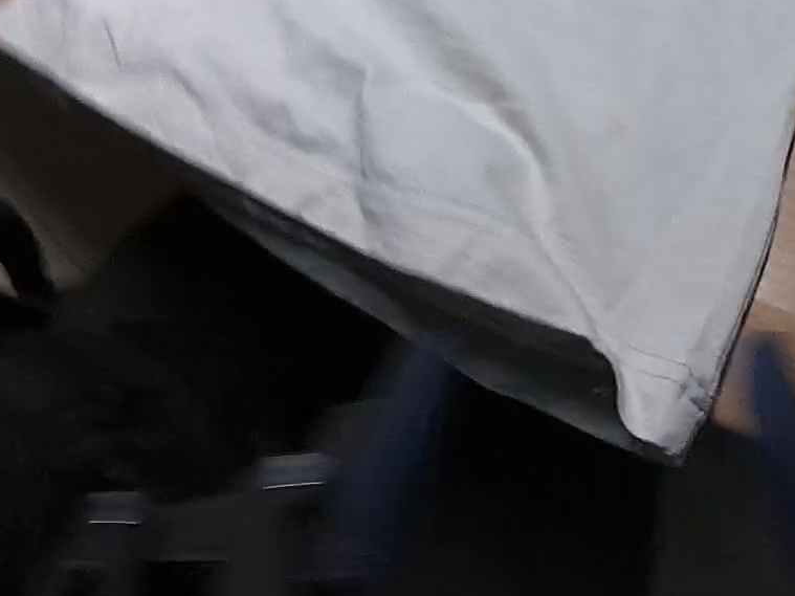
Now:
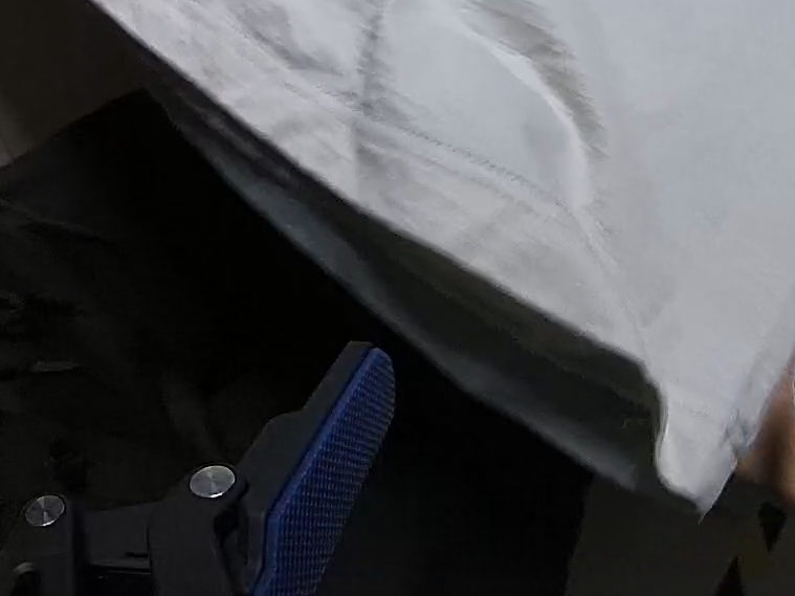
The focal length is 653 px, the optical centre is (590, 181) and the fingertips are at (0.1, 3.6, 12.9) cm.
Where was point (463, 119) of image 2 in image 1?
[435, 169]
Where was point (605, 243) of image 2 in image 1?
[564, 249]
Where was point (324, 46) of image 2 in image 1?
[323, 129]
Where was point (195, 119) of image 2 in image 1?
[235, 209]
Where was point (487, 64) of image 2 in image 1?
[455, 118]
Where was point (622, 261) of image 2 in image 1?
[581, 262]
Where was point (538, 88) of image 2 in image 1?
[500, 130]
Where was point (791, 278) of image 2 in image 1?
[733, 250]
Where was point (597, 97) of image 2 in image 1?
[546, 129]
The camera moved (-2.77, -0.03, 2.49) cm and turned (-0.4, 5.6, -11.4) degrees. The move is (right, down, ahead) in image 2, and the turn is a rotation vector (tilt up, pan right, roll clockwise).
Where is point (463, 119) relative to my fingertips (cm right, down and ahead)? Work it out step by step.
Same point in image 1: (435, 169)
Lens distortion: small
Without the rotation = (435, 169) rotated by (0.4, -5.6, 11.4) degrees = (372, 126)
Disparity in x = 372 - 463 = -91 px
Pixels from centre = 372 - 590 = -218 px
Depth = (focal length * move right - pixels from centre * move ahead) / disparity = (653 * (-2.77) - (-218) * 2.49) / (-91) = (-1808.81 - (-542.82)) / (-91) = -1265.99 / (-91) = 13.9 cm
Right of the camera = (x - centre x) * depth / focal length = (463 - 590) * 13.9 / 653 = -2.7 cm
Down from the camera = (y - centre y) * depth / focal length = (119 - 181) * 13.9 / 653 = -1.3 cm
From the fingertips = (right, down, depth) - fingertips = (-2.7, -1.3, 13.9) - (0.1, 3.6, 12.9) = (-2.8, -4.9, 1.0) cm
If I closed now, would that point be between the fingertips? no
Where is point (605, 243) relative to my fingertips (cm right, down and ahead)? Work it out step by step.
Same point in image 1: (564, 249)
Lens distortion: small
Without the rotation = (564, 249) rotated by (0.4, -5.6, 11.4) degrees = (487, 232)
Disparity in x = 487 - 605 = -118 px
Pixels from centre = 487 - 590 = -103 px
Depth = (focal length * move right - pixels from centre * move ahead) / disparity = (653 * (-2.77) - (-103) * 2.49) / (-118) = (-1808.81 - (-256.47)) / (-118) = -1552.34 / (-118) = 13.2 cm
Right of the camera = (x - centre x) * depth / focal length = (605 - 590) * 13.2 / 653 = 0.3 cm
Down from the camera = (y - centre y) * depth / focal length = (243 - 181) * 13.2 / 653 = 1.3 cm
From the fingertips = (right, down, depth) - fingertips = (0.3, 1.3, 13.2) - (0.1, 3.6, 12.9) = (0.2, -2.3, 0.3) cm
If I closed now, would that point be between the fingertips? no
